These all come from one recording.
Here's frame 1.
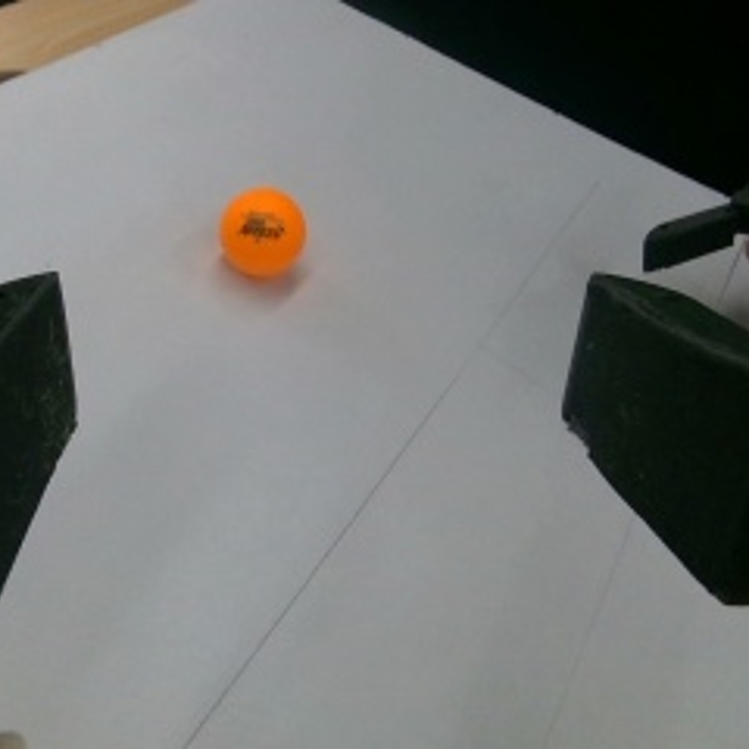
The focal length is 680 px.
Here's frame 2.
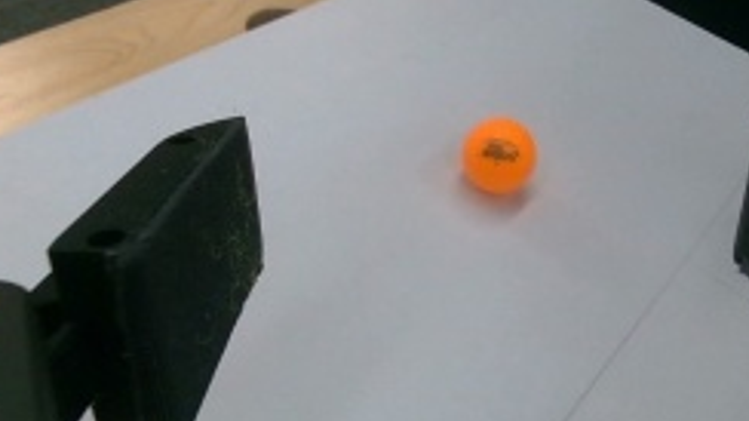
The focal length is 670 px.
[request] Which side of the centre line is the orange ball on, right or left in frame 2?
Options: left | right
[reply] right
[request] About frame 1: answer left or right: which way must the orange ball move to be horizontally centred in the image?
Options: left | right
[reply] right
